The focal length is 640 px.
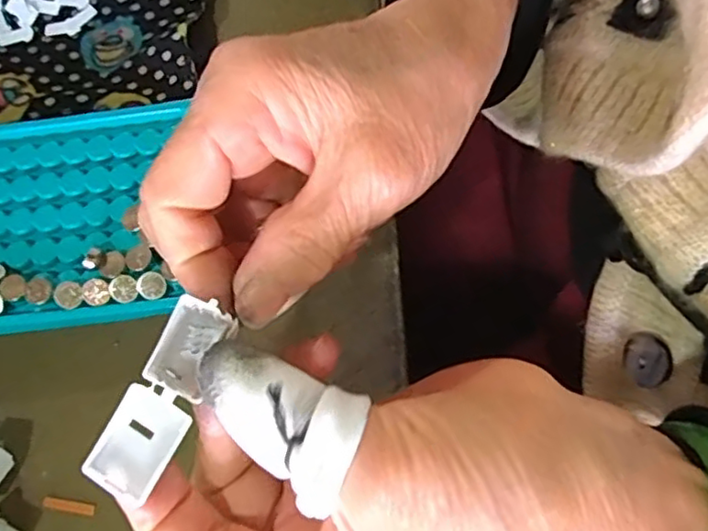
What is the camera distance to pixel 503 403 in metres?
0.164

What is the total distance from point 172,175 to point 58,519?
16.3 cm

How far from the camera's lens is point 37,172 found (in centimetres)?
28.6

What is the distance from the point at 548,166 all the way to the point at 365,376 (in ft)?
0.456

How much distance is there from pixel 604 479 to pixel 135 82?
0.857 feet

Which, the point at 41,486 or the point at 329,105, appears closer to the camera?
the point at 329,105

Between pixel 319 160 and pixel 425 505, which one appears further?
pixel 319 160

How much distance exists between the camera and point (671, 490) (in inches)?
6.66

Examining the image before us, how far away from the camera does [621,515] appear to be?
0.158 m

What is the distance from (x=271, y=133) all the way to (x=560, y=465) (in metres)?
0.112

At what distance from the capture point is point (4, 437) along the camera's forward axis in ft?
0.864

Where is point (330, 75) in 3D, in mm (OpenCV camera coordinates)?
(-6, -50, 170)

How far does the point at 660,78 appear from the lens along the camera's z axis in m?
0.223

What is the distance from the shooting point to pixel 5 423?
0.265 metres

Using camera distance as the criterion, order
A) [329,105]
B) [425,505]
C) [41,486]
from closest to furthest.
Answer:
[425,505], [329,105], [41,486]

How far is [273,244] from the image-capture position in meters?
0.180

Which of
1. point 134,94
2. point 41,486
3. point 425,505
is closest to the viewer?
point 425,505

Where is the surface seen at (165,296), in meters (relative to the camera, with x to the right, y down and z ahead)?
(-0.077, 0.013, 0.260)

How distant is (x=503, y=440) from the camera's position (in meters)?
0.152

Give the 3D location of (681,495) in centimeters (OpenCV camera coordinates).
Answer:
(8.6, 6.1, 17.0)

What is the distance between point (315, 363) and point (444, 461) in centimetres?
5.9

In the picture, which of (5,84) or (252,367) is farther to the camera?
(5,84)

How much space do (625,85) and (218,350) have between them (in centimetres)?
16.9
